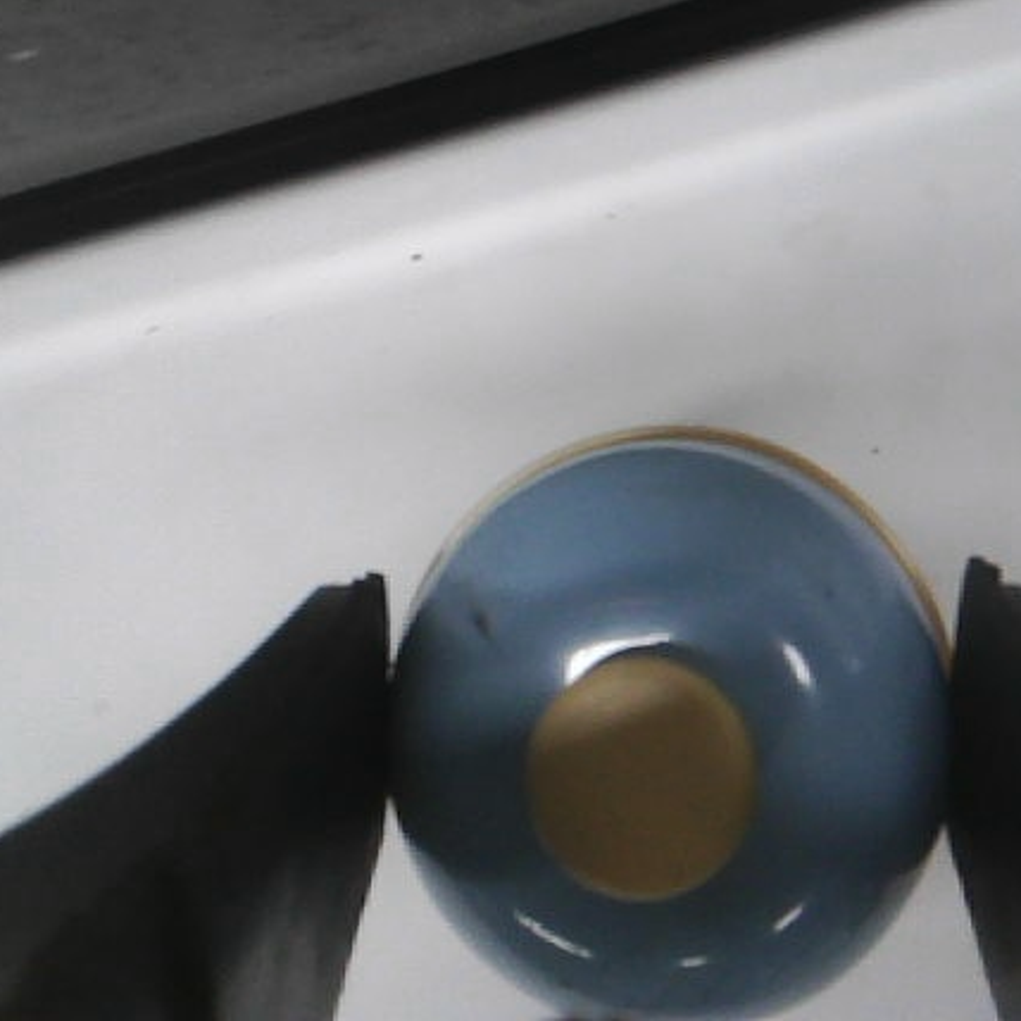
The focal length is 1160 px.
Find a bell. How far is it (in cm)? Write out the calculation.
Pixel: (669, 736)
Edge pixels: (393, 723), (946, 723)
Size in pixels = 946 - 393 = 553 px
True size ~ 5.0 cm
Distance from the camera = focal length * true size / size in pixels = 1160 * 5.0 / 553 = 10.5 cm
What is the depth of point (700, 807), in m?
0.096
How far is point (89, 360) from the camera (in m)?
0.218
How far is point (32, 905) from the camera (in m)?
0.066
